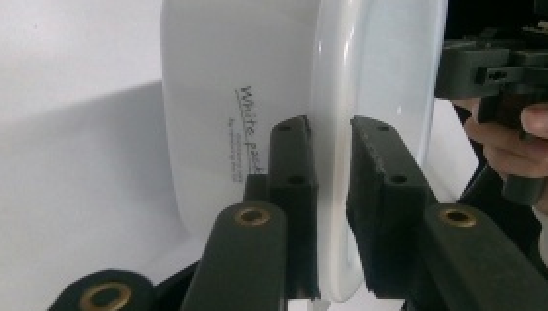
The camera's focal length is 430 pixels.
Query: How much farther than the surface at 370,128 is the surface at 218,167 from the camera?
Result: 5.9 centimetres
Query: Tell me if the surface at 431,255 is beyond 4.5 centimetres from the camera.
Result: yep
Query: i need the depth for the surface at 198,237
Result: 17.9 centimetres
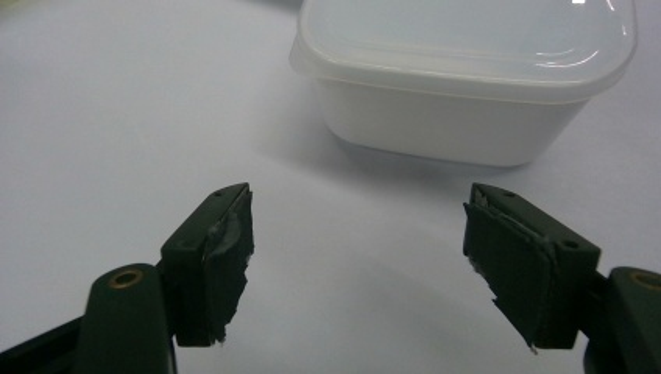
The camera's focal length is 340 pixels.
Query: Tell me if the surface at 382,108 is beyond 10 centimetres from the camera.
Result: yep
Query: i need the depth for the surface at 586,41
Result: 11.7 centimetres
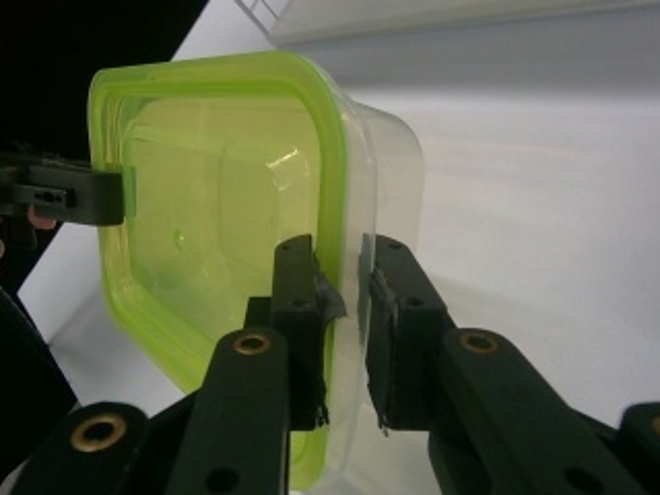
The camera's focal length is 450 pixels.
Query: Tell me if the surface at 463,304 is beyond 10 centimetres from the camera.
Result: yep
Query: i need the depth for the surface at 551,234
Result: 17.3 centimetres
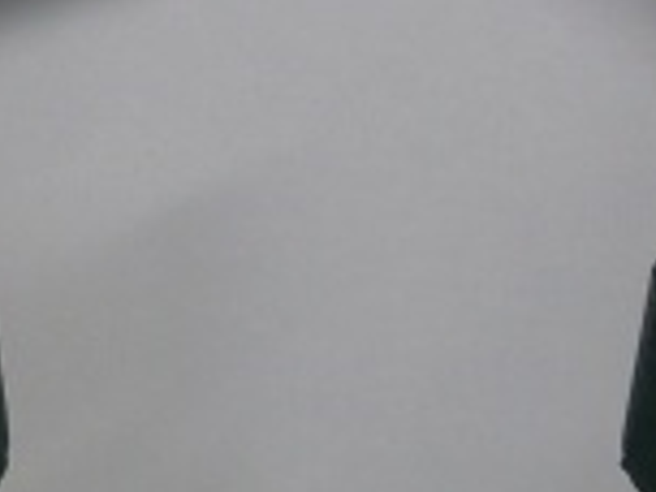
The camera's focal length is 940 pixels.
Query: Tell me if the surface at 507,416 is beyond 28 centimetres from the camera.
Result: nope
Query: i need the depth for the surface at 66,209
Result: 19.5 centimetres
